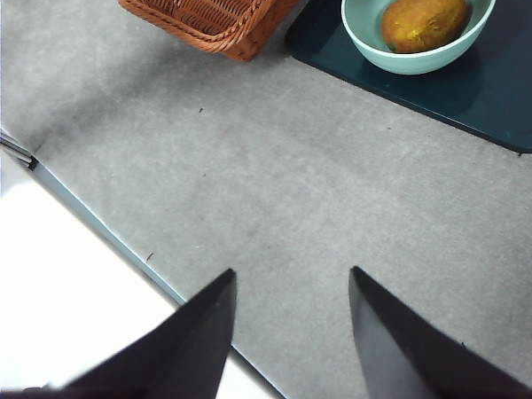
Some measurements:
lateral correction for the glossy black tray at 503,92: right: 0.174m
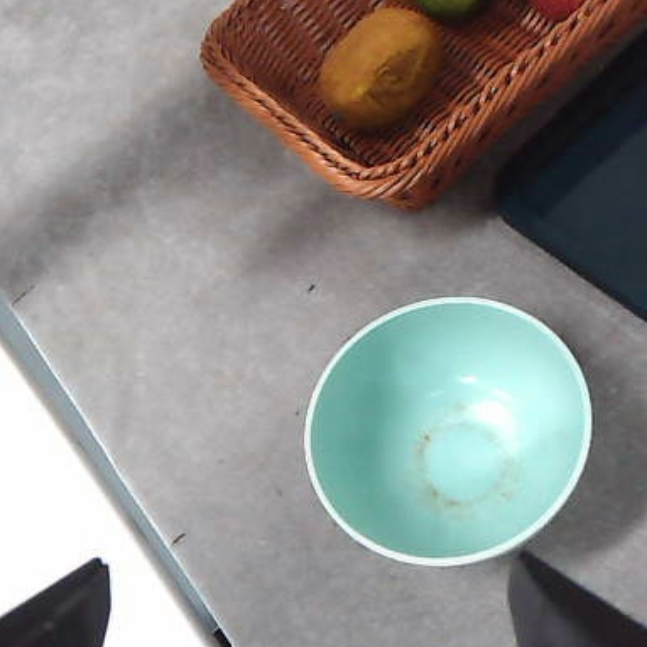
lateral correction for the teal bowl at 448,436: right: 0.068m
